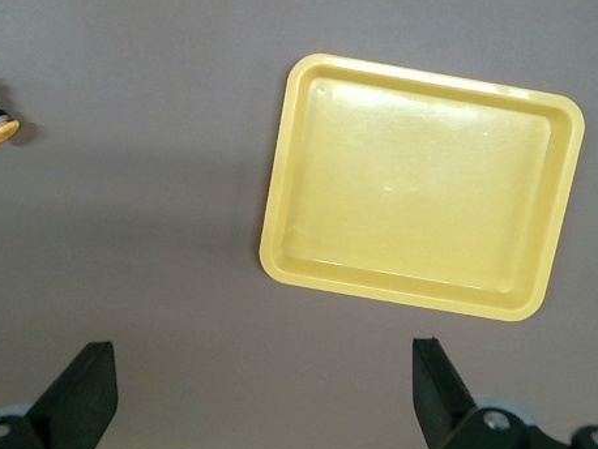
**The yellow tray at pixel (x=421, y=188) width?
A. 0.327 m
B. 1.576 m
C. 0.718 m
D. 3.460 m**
A. 0.327 m

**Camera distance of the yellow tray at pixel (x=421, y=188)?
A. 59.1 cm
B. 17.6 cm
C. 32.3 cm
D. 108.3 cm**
A. 59.1 cm

